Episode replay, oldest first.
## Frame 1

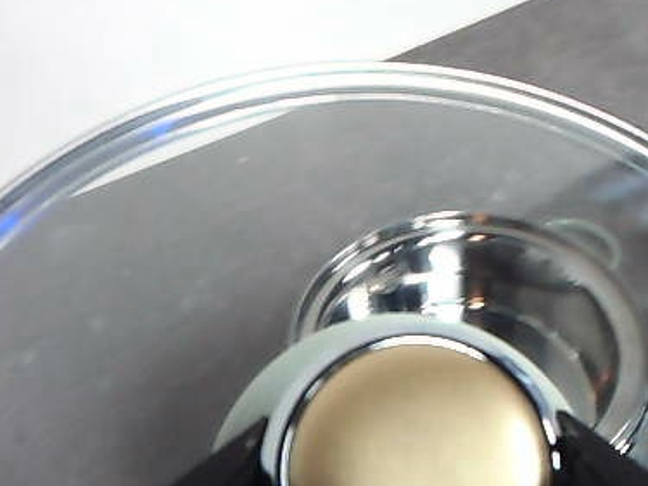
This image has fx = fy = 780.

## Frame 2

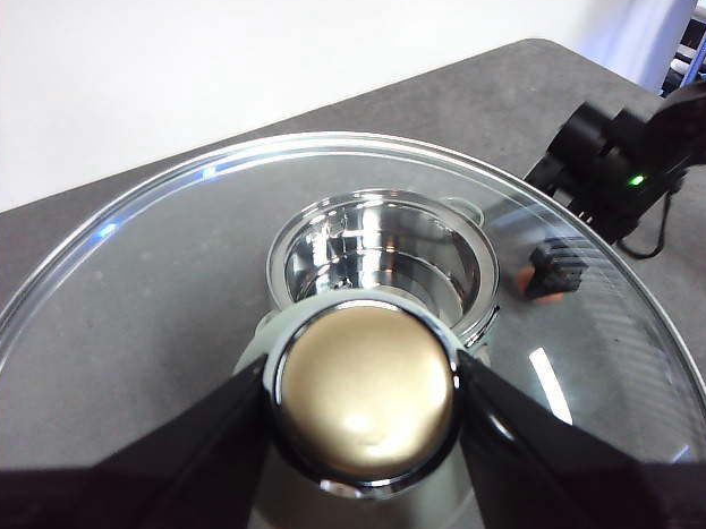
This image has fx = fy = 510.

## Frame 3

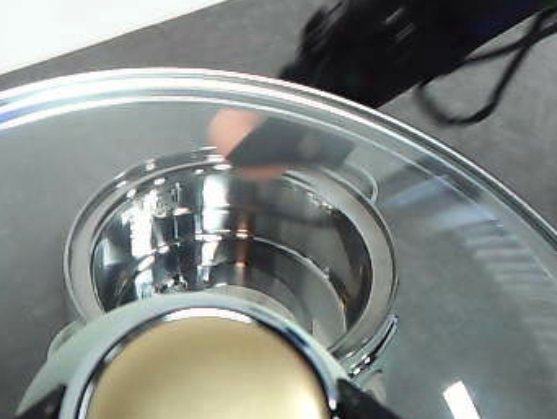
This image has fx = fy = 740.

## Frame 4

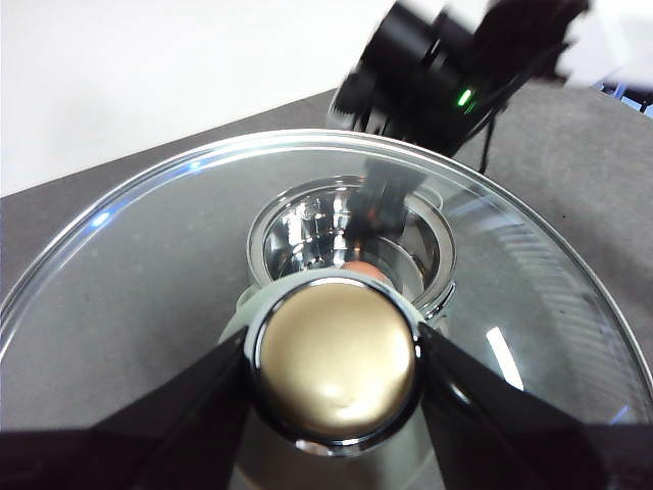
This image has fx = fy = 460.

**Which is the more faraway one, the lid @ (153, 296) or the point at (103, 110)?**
The point at (103, 110)

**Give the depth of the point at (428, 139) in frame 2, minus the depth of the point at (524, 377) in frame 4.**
333 mm

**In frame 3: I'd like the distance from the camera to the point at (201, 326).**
111 mm

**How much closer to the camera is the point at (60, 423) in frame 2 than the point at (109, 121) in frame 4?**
222 mm

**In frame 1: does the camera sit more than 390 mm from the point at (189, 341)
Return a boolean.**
True

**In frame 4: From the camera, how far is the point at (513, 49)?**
321 mm

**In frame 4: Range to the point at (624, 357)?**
175 mm

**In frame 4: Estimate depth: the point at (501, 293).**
635 mm

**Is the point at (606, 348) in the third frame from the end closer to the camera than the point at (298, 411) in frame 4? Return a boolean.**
False

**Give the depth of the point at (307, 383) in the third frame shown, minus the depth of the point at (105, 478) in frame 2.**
49 mm

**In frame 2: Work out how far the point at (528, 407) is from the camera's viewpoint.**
97 mm

